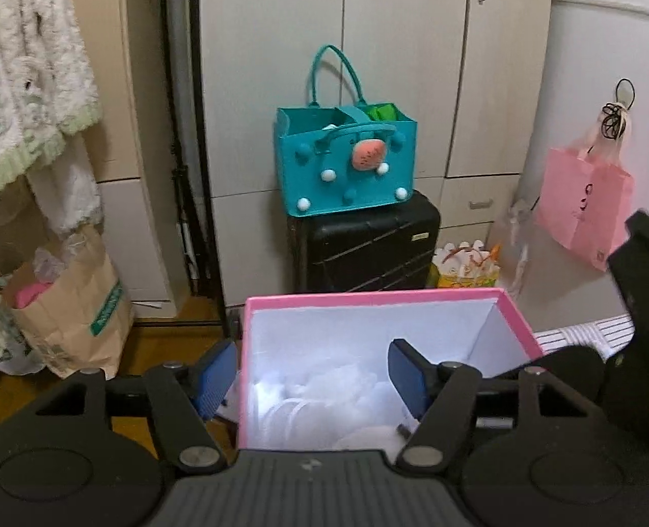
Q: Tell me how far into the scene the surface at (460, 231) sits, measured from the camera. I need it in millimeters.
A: The depth is 1257 millimeters.
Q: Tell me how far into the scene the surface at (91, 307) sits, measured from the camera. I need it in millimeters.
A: The depth is 791 millimeters.
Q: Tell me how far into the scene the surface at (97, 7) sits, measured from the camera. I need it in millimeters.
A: The depth is 626 millimeters.
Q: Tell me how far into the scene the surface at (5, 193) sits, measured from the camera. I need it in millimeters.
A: The depth is 766 millimeters.
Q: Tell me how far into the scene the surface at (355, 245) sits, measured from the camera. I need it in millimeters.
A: The depth is 843 millimeters.
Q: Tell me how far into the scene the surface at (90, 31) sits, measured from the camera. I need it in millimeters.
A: The depth is 654 millimeters.
